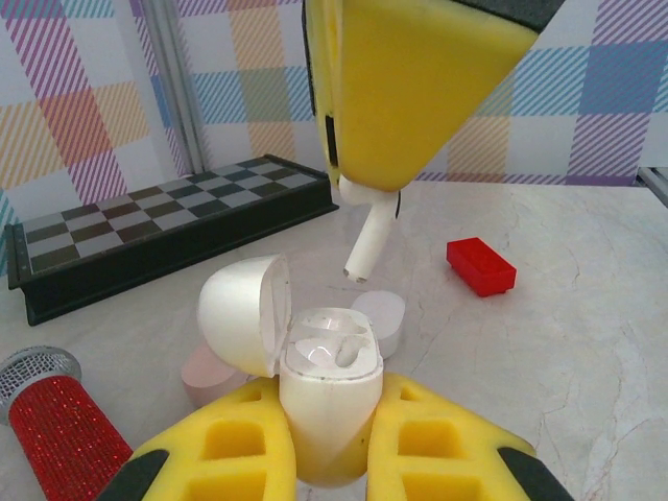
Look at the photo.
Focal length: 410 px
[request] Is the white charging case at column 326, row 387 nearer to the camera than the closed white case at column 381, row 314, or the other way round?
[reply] The white charging case.
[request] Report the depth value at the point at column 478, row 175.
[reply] Around 65.4 centimeters.
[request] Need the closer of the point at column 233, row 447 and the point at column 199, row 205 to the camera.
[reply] The point at column 233, row 447.
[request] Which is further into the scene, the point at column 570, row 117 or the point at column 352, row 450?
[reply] The point at column 570, row 117.
